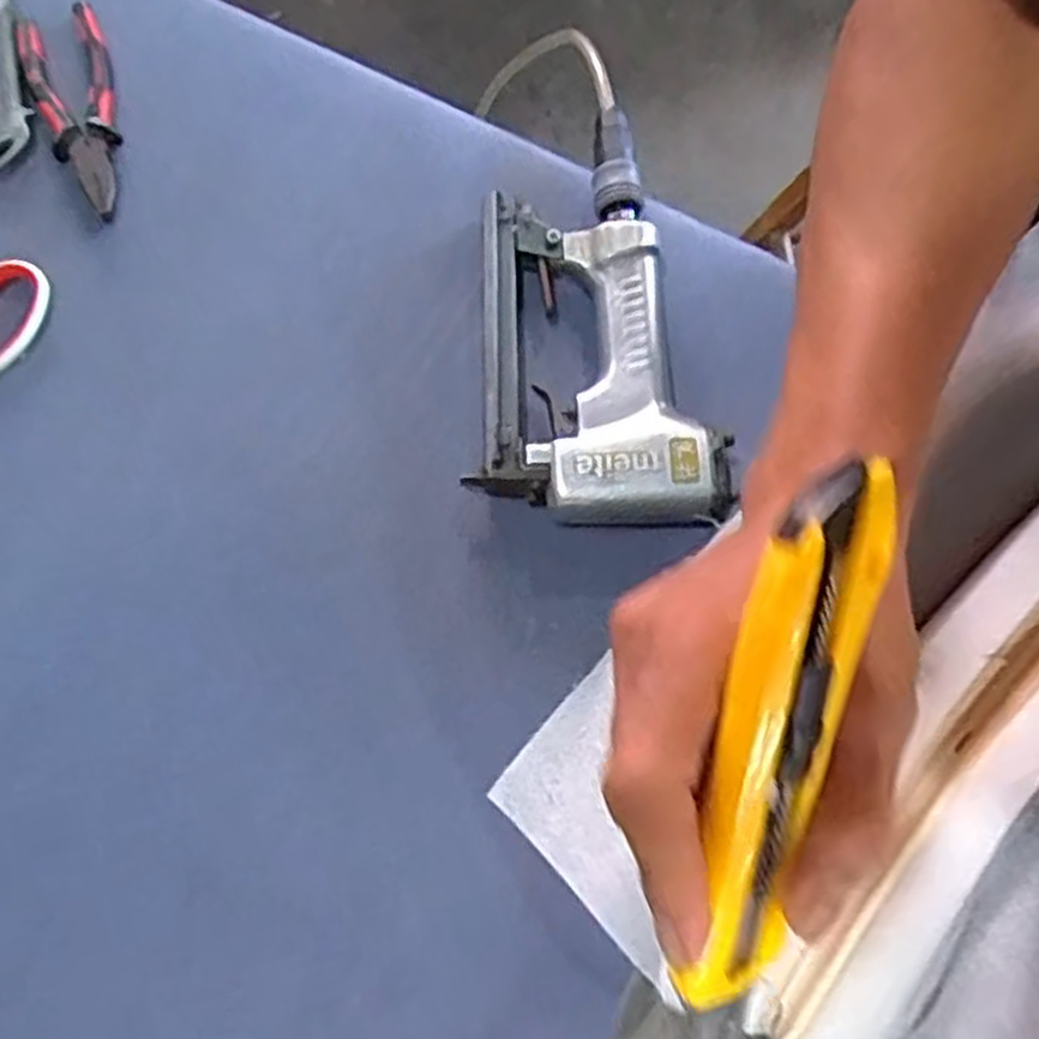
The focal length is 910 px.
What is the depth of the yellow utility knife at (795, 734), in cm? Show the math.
Edges: (855, 459), (698, 1012)
Physical size parallel to the image plane ≈ 14.0 cm
Size in pixels = sqrt((855 - 698)^2 + (1012 - 459)^2) = 575 px
Distance = focal length * physical size / size in pixels = 910 * 14.0 / 575 = 22.2 cm
